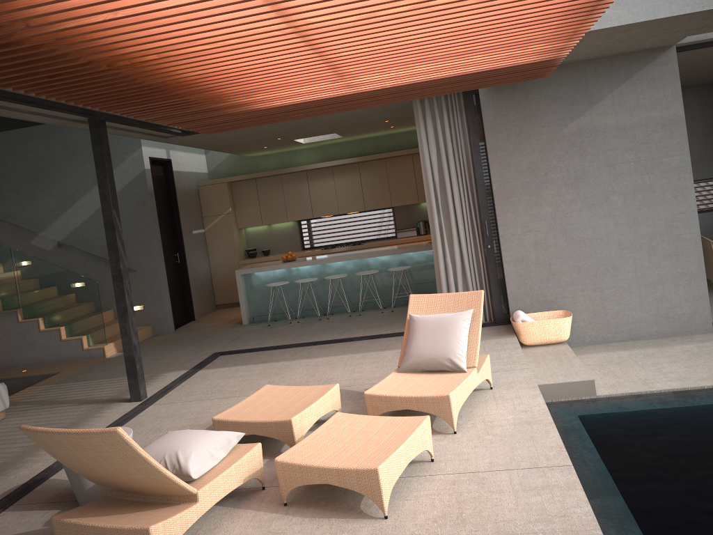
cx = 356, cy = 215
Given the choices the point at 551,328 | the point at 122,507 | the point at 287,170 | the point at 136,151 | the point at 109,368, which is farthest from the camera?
the point at 287,170

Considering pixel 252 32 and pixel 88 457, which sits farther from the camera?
pixel 252 32

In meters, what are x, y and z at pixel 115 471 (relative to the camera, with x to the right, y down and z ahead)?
(-1.27, 1.35, 3.24)

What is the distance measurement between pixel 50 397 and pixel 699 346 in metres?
7.20

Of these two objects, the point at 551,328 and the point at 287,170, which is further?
the point at 287,170

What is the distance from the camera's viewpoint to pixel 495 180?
23.8 feet

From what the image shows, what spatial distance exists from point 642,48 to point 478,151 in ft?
6.92

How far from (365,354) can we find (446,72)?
3303 mm

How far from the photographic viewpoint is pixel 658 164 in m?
6.96

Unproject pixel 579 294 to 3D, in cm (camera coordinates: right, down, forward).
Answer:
(259, 91, 715)

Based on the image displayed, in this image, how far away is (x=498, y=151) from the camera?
23.7 feet

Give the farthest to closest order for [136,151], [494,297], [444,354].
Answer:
[136,151], [494,297], [444,354]

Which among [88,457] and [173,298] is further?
[173,298]

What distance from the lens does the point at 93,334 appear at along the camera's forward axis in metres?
9.03

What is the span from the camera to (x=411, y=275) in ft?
32.0

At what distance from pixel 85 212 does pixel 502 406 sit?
8.17 m

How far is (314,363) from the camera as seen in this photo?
6.93 metres

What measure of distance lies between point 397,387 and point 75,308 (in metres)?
6.20

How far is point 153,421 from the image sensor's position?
568 cm

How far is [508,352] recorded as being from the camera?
20.6 ft

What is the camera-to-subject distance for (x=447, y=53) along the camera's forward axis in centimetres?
483

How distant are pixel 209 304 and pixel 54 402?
5233mm

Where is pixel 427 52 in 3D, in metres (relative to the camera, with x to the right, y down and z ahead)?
(0.55, -1.26, 4.74)
